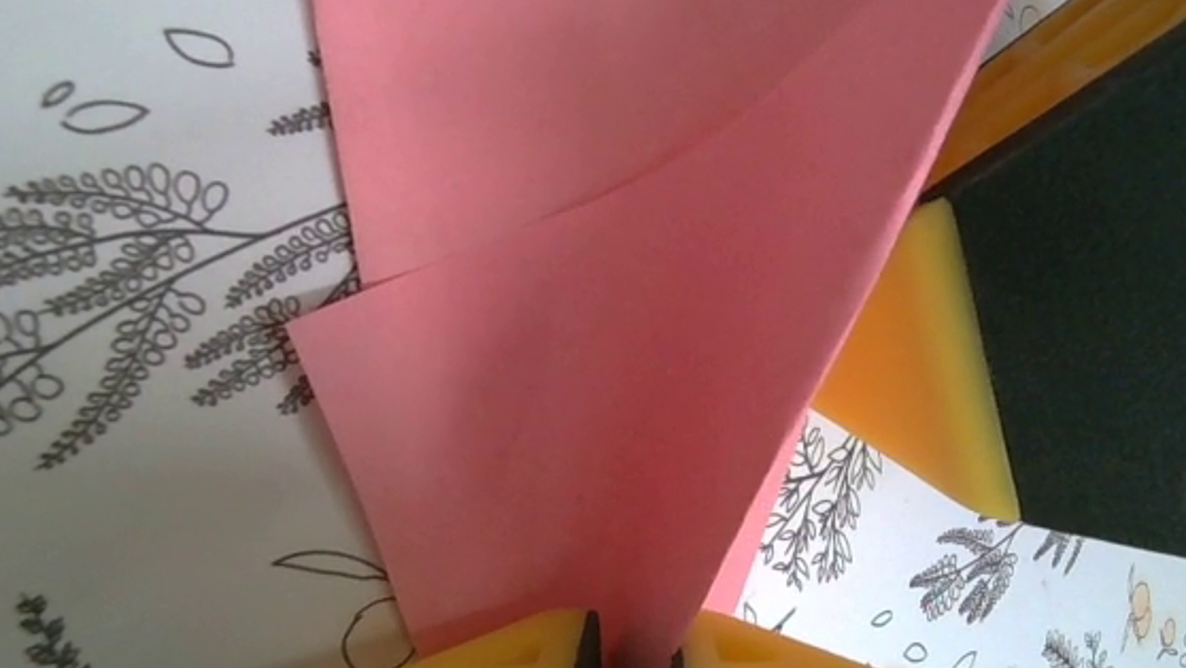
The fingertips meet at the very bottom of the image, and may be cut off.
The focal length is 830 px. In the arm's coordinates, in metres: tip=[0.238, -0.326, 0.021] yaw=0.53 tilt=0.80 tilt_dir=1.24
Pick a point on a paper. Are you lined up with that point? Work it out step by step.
Paper: at (647, 26)
Going straight down, the gripper lands at: (631, 644)
Gap right in the picture ≈ 0.000 m
Gap up in the picture ≈ 0.069 m
Picture right, in the arm's axes = (cos(yaw), sin(yaw)) = (cos(0.53), sin(0.53)) = (0.863, 0.506)
Picture up, in the arm's axes = (-sin(yaw), cos(yaw)) = (-0.506, 0.863)
Move = gap right × picture right + gap up × picture up = 0.000 × (0.863, 0.506) + 0.069 × (-0.506, 0.863) = (-0.035, 0.060) m
Target = tip + move = (0.238, -0.326) + (-0.035, 0.060) = (0.203, -0.266) m
Distance to move = √((-0.035)² + 0.060²) = 0.069 m
Lined up (within 0.02 m)? 0.069 ≥ 0.02, so no
